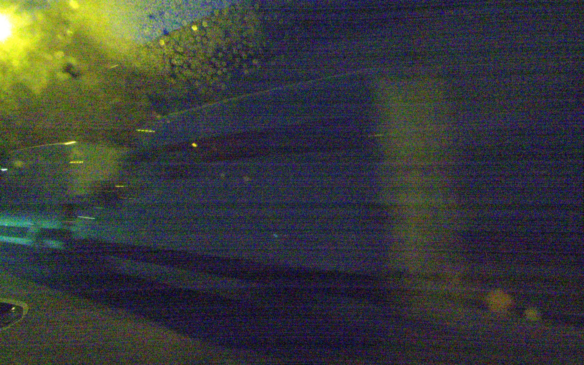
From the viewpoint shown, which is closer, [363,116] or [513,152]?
[363,116]

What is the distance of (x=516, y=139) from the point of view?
23.5 feet

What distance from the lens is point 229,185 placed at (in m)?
3.34

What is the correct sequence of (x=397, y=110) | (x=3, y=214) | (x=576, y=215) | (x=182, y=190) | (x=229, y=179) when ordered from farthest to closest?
(x=3, y=214) > (x=576, y=215) > (x=182, y=190) > (x=229, y=179) > (x=397, y=110)

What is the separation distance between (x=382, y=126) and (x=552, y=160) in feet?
22.0

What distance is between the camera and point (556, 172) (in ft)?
22.2

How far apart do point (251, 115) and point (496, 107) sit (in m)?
6.92

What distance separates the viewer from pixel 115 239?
4.52 meters

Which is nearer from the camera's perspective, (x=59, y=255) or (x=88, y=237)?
(x=88, y=237)

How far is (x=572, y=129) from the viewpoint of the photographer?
6.64 metres

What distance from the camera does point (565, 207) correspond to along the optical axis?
22.0 feet

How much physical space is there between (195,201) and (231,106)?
118 centimetres

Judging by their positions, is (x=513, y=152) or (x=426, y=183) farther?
(x=513, y=152)

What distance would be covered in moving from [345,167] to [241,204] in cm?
124

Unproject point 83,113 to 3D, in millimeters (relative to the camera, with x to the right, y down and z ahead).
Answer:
(-8544, -2932, 12237)

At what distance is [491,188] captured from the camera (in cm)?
741

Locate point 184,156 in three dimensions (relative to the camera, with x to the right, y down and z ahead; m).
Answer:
(-1.37, -0.38, 3.80)

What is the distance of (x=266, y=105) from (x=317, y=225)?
1.41 meters

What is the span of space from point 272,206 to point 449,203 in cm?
657

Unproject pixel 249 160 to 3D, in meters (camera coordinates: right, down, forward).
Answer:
(-0.46, -0.28, 3.23)

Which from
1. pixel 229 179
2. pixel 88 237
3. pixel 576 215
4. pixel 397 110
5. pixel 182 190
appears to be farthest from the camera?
pixel 576 215

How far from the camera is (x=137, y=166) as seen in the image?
4295 mm

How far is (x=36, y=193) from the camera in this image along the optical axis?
256 inches
